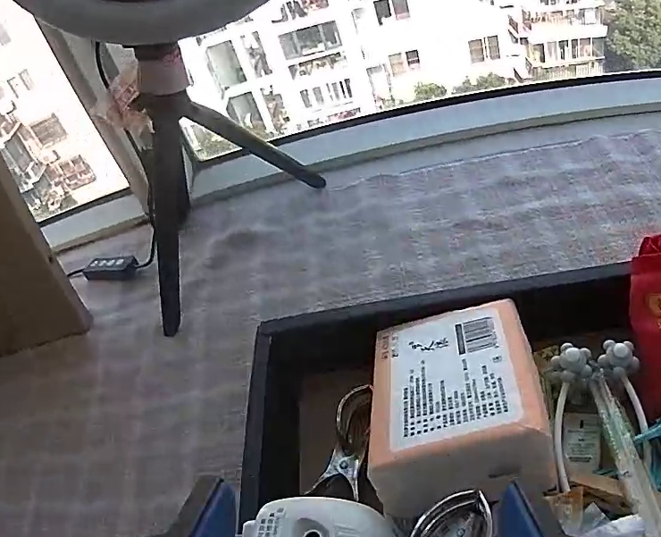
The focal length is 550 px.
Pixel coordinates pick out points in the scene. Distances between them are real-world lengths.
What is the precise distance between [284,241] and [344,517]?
0.26 meters

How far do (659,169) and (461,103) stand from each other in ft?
0.58

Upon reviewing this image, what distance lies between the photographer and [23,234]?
1.285 feet

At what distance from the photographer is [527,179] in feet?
1.34

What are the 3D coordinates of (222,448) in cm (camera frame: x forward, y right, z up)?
(31.3, -6.6, -10.6)

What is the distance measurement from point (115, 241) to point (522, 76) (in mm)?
406

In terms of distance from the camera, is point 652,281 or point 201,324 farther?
point 201,324

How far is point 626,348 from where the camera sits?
0.785ft

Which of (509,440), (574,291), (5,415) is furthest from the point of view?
(5,415)

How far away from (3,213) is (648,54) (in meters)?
0.55

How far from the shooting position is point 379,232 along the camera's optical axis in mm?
411

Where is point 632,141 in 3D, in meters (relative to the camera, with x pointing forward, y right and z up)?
(0.407, 0.251, 0.115)

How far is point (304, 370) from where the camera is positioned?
32.9 cm

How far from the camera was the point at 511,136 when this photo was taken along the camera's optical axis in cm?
45.1

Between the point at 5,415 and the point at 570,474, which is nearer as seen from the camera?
the point at 570,474

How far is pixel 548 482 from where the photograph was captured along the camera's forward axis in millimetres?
204

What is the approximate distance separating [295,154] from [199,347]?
0.658 feet

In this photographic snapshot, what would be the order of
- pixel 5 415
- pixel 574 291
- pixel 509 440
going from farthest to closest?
pixel 5 415
pixel 574 291
pixel 509 440

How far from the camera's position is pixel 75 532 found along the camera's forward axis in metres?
0.29

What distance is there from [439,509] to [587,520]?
2.46 inches

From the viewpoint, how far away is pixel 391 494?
218 mm

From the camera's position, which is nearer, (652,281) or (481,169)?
(652,281)

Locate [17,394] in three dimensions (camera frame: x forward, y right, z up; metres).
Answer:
(0.405, -0.268, -0.097)
